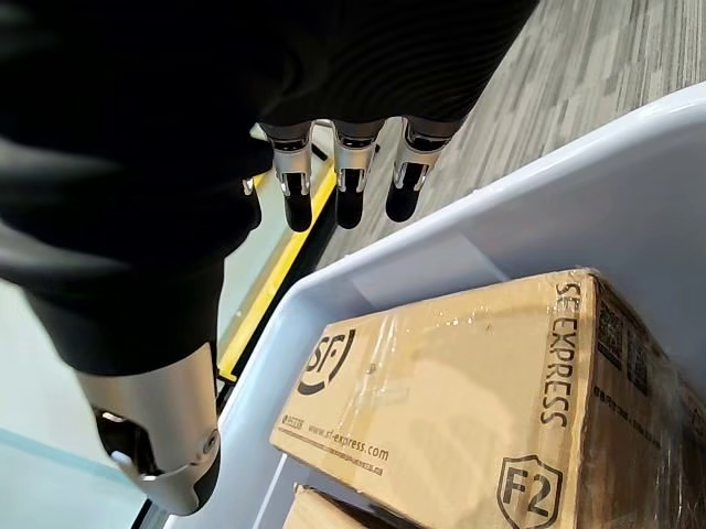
(1) The spot at x=441, y=433 is how far from the spot at x=438, y=75, in meters? No need to be exact. Digits only.
Solution: 0.15
(2) Tell me if the spot at x=441, y=433 is farther away than the spot at x=278, y=509. True or false?
Solution: False.
(3) Looking at this photo, is the spot at x=438, y=75 farther from the camera than the spot at x=567, y=365? True or false?
Solution: False.
(4) How far away does the spot at x=588, y=261 sit from the point where this was shot, in meters? No need to be exact. Digits only.
Solution: 0.15
(5) In this picture, how far from the camera is the spot at x=169, y=389, in meters? No need to be exact. Digits only.
Solution: 0.07
